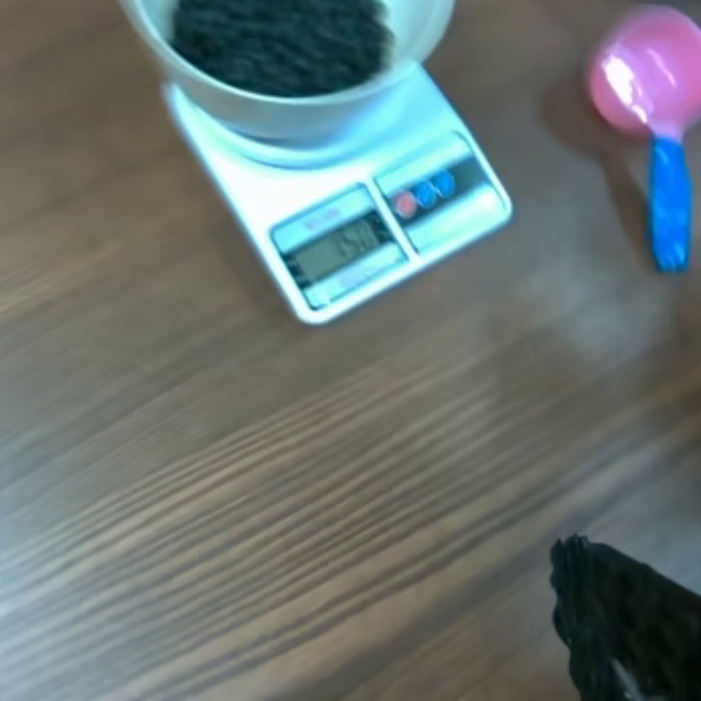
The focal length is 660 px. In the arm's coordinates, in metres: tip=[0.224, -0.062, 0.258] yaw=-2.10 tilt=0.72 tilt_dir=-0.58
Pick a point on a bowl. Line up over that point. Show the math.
Bowl: pixel (221, 106)
Spot straight below the gripper: (242, 532)
Error right in the picture ~ -0.014 m
Error up in the picture ~ 0.208 m
Picture right, in the arm's axes = (cos(yaw), sin(yaw)) = (cos(-2.10), sin(-2.10)) = (-0.505, -0.863)
Picture up, in the arm's axes = (-sin(yaw), cos(yaw)) = (0.863, -0.505)
Move = error right * picture right + error up * picture up = -0.014 * (-0.505, -0.863) + 0.208 * (0.863, -0.505) = (0.187, -0.093) m
New position = tip + move = (0.224, -0.062) + (0.187, -0.093) = (0.411, -0.155) m
Distance to move = sqrt(0.187**2 + (-0.093)**2) = 0.209 m
Lined up already (within 0.02 m)? 0.209 >= 0.02, so no
